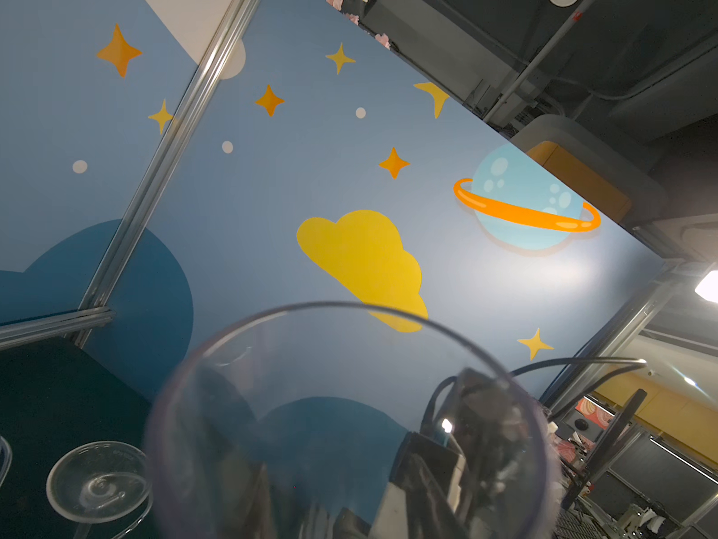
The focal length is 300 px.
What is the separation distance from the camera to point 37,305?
56.8 cm

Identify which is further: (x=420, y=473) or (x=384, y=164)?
(x=384, y=164)

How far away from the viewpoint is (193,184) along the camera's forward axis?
0.697 metres

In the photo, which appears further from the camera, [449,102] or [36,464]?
[449,102]

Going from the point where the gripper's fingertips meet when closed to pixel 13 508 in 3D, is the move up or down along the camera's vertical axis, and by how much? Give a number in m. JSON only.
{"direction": "down", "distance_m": 0.264}

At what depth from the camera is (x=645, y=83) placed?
8.072 ft

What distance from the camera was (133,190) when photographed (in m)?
0.649

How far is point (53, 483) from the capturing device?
18.2 cm

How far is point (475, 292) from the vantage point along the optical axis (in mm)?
711

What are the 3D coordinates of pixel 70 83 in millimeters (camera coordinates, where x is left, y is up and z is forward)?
(432, 259, 441)

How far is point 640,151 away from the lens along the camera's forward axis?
263.5cm

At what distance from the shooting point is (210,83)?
0.665m

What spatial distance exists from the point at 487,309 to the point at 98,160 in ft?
2.762

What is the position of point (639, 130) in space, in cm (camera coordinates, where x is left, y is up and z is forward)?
(-204.7, 93.6, 254.9)

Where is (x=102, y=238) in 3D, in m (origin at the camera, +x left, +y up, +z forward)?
(0.581, 0.065, 0.638)

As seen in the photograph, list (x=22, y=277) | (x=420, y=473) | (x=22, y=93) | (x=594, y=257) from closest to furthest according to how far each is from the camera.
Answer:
1. (x=420, y=473)
2. (x=22, y=93)
3. (x=22, y=277)
4. (x=594, y=257)

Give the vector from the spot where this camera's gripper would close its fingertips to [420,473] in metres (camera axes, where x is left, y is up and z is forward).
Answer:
(-0.030, -0.004, 0.010)

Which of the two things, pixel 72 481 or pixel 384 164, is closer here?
pixel 72 481

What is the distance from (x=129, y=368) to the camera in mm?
715

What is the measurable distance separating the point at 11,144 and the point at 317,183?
495 millimetres

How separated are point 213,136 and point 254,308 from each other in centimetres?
37.9

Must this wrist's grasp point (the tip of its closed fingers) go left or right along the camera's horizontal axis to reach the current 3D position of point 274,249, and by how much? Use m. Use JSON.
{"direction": "left", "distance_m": 0.195}

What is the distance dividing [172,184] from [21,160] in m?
0.278

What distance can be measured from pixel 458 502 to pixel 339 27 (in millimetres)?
795

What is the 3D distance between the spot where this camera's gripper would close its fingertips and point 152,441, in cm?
6.3

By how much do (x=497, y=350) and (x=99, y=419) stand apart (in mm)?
882

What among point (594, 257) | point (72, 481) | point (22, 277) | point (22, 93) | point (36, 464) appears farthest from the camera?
point (594, 257)
